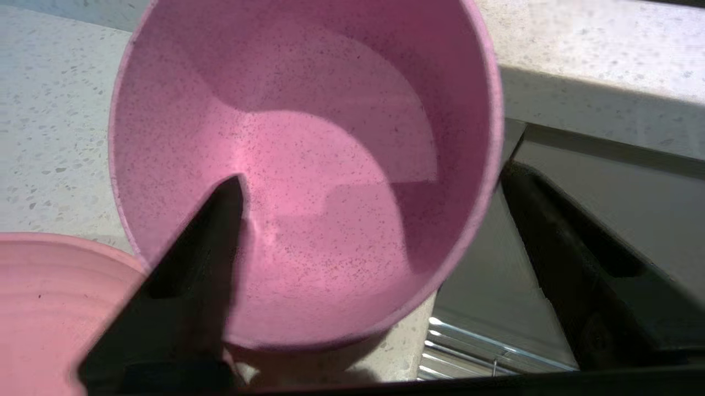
camera range to the pink plate located at (43, 308): 13.2cm
the spot at pixel (33, 300) camera distance: 13.2cm
depth reading for the spot at pixel (624, 88): 19.9cm
the spot at pixel (20, 281) camera depth: 13.0cm
the spot at pixel (39, 309) distance to camera: 13.2cm
